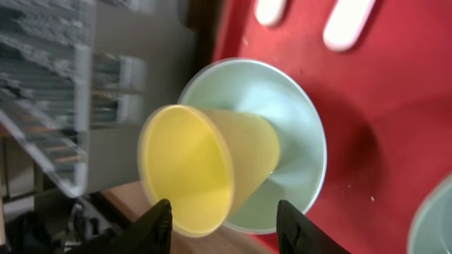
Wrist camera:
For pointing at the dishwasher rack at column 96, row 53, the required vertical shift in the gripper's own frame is up.
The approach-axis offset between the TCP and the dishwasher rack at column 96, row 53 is 10 cm.
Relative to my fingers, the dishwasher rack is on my left.
